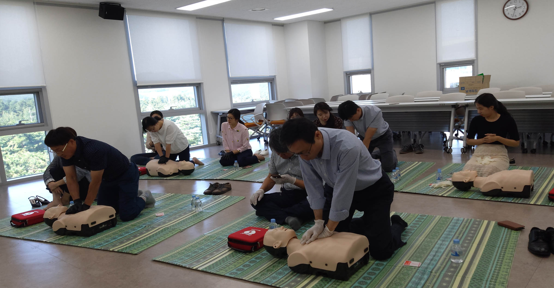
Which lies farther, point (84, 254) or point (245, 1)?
point (245, 1)

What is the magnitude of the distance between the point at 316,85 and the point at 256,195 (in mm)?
7423

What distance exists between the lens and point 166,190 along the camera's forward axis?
16.1ft

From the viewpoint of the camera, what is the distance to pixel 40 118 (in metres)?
6.55

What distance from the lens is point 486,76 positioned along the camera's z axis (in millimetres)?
7344

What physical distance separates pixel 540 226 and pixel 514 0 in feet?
22.1

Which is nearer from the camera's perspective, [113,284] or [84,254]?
[113,284]

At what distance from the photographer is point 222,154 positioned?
21.2 feet

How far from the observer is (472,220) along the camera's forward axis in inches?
117

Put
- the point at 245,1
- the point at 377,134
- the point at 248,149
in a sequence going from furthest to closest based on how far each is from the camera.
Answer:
the point at 245,1 > the point at 248,149 > the point at 377,134

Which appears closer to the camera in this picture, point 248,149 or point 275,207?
point 275,207

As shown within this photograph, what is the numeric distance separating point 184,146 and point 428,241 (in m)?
4.10

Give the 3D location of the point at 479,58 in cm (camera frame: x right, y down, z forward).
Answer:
(439, -186, 831)

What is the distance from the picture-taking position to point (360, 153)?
2146 millimetres

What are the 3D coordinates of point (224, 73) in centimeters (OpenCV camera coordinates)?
(-125, -169, 911)

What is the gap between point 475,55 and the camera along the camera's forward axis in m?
8.35

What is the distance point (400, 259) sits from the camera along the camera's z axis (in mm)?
2420

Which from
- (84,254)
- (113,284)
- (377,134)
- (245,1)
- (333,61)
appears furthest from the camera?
(333,61)

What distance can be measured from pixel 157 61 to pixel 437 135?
19.4 ft

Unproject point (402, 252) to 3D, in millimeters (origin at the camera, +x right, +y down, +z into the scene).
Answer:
(825, 714, 2523)

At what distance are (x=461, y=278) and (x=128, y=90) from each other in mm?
6870

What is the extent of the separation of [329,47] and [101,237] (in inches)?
336

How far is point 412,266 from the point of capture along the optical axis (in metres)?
2.32
